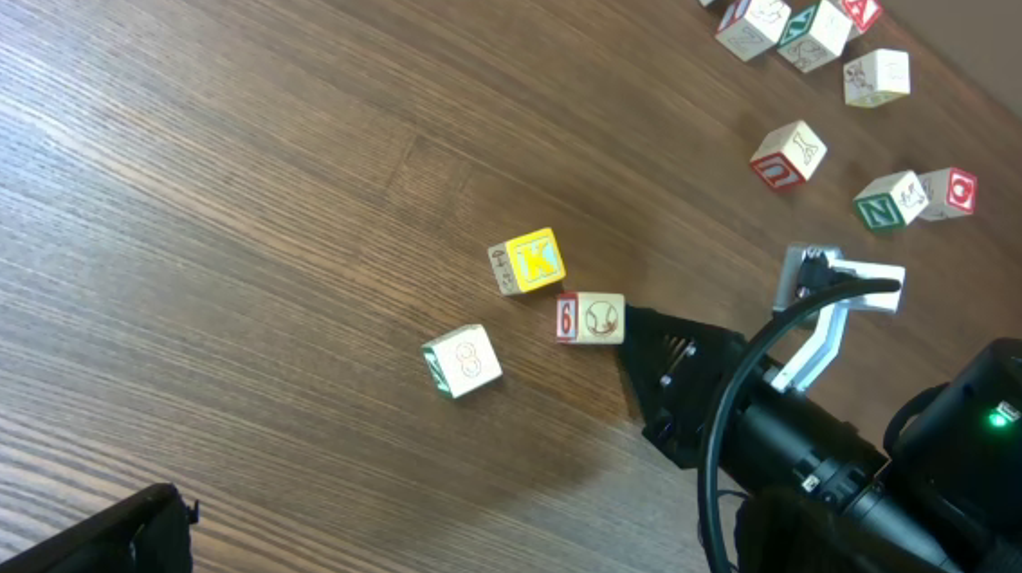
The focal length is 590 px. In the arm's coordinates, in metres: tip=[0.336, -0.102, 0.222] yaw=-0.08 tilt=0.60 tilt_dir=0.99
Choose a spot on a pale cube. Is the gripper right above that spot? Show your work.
Pale cube: pixel (465, 361)
Spot straight below the gripper: (337, 396)
Gap right in the picture ≈ 0.063 m
Gap up in the picture ≈ 0.020 m
Picture right, in the arm's axes = (cos(yaw), sin(yaw)) = (cos(-0.08), sin(-0.08)) = (0.997, -0.080)
Picture up, in the arm's axes = (-sin(yaw), cos(yaw)) = (0.080, 0.997)
Move = gap right × picture right + gap up × picture up = 0.063 × (0.997, -0.080) + 0.020 × (0.080, 0.997) = (0.064, 0.015) m
Target = tip + move = (0.336, -0.102) + (0.064, 0.015) = (0.400, -0.087) m
Length of the move = √(0.064² + 0.015²) = 0.066 m
Lined up (within 0.02 m)? 0.066 ≥ 0.02, so no
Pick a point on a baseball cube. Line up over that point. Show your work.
Baseball cube: pixel (592, 318)
Spot straight below the gripper: (337, 396)
Gap right in the picture ≈ 0.138 m
Gap up in the picture ≈ 0.044 m
Picture right, in the arm's axes = (cos(yaw), sin(yaw)) = (cos(-0.08), sin(-0.08)) = (0.997, -0.080)
Picture up, in the arm's axes = (-sin(yaw), cos(yaw)) = (0.080, 0.997)
Move = gap right × picture right + gap up × picture up = 0.138 × (0.997, -0.080) + 0.044 × (0.080, 0.997) = (0.141, 0.033) m
Target = tip + move = (0.336, -0.102) + (0.141, 0.033) = (0.477, -0.069) m
Length of the move = √(0.141² + 0.033²) = 0.145 m
Lined up already (within 0.02 m)? 0.145 ≥ 0.02, so no
